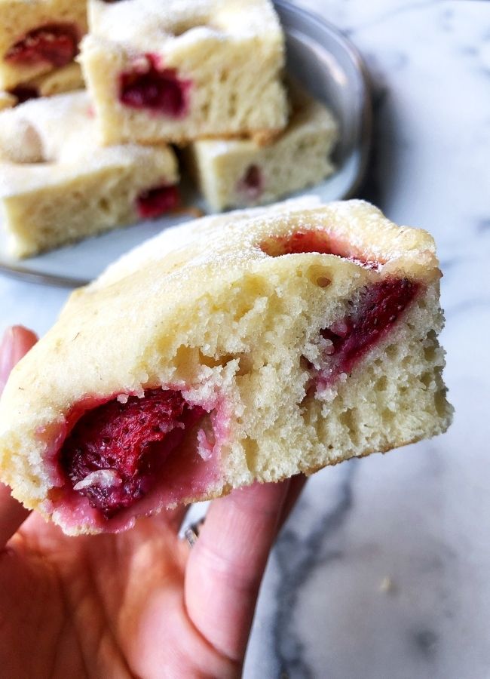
> distance camera the cake square near column 268, row 161
approx. 14.1 inches
